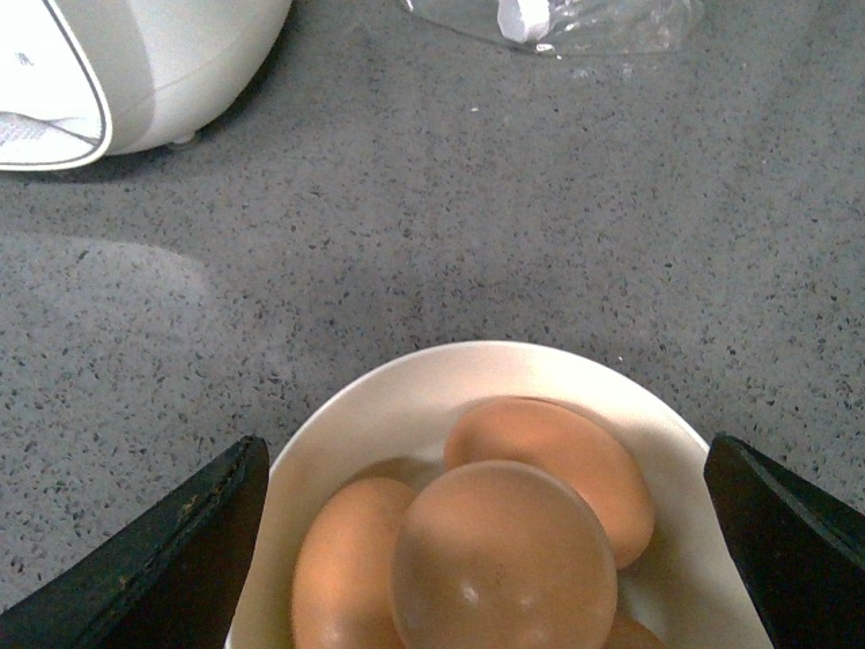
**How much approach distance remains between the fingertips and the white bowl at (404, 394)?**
approx. 4.2 cm

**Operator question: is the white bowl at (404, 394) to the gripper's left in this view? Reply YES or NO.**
YES

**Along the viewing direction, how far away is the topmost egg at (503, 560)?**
approx. 8.9 cm

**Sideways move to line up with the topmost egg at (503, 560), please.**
right by 0.4 cm

